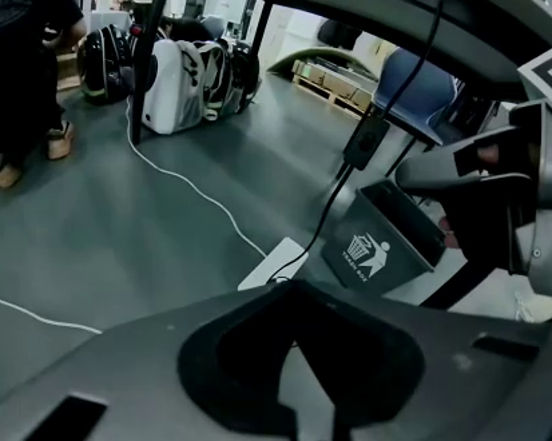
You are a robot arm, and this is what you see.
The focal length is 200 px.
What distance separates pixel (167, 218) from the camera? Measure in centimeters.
About 59 centimeters.
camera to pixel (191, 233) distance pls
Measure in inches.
About 23 inches.
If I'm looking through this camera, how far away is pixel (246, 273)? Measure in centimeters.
About 56 centimeters.
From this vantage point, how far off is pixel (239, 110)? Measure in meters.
About 1.12 meters.
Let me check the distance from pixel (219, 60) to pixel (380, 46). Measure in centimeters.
About 258 centimeters.
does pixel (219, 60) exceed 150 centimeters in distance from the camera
Nope.
